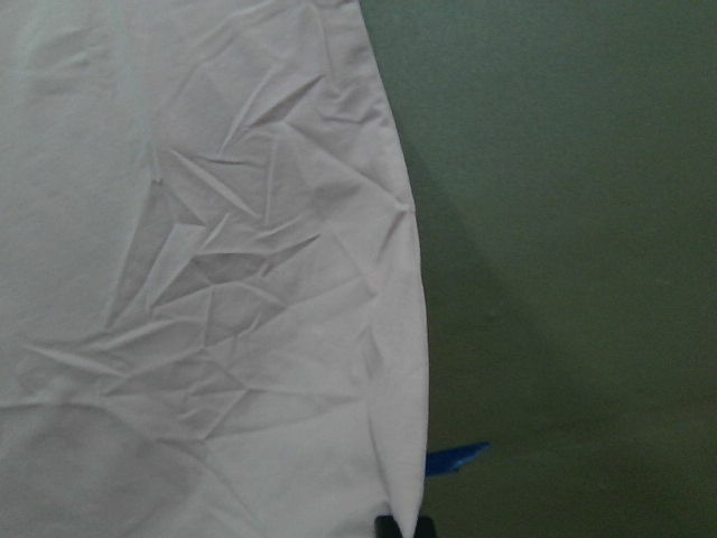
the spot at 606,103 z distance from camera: 0.22 meters
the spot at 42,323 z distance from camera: 0.24 meters
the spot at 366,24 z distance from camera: 0.24 meters
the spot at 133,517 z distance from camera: 0.23 meters
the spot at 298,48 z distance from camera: 0.24 meters
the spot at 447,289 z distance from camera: 0.23 meters
